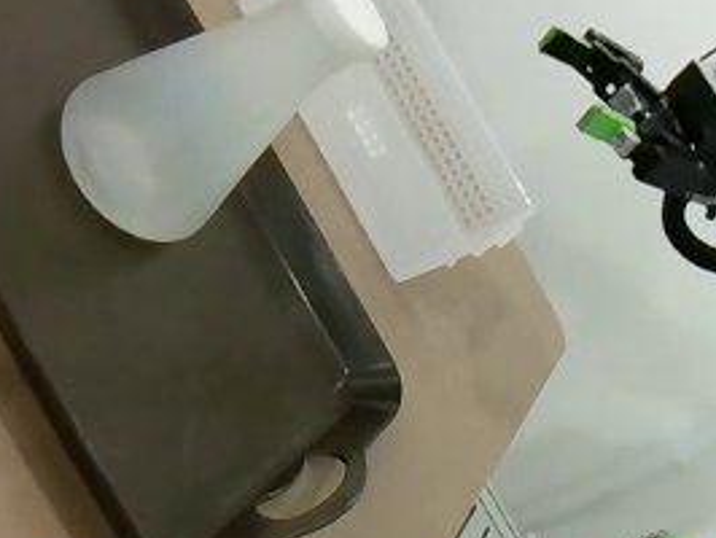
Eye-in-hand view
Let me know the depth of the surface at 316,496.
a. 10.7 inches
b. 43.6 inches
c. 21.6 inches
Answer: c
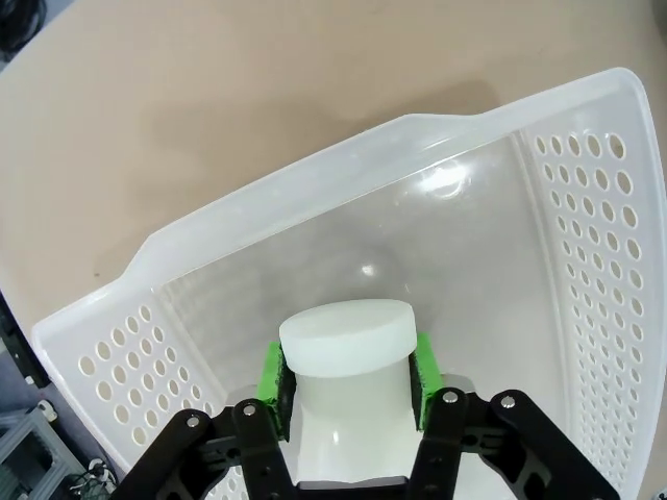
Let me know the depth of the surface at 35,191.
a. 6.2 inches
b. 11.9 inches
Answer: a
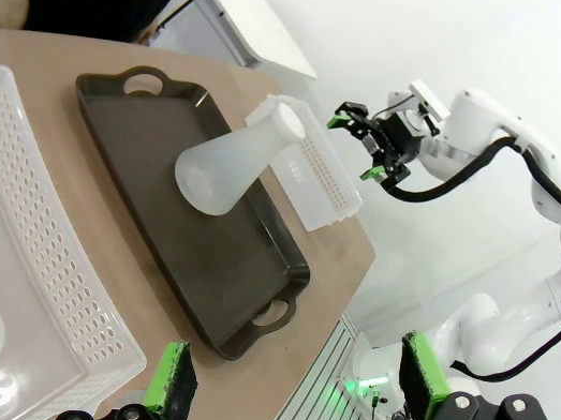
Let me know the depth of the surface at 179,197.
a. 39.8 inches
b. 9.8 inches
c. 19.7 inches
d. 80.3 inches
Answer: c
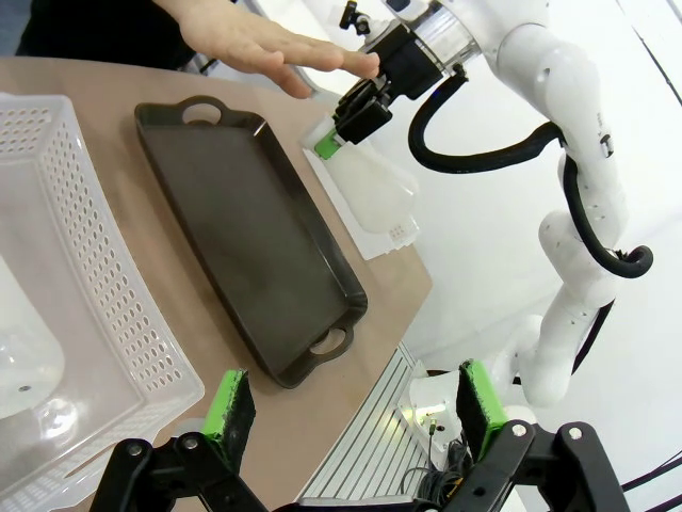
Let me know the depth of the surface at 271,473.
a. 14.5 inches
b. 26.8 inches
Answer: a
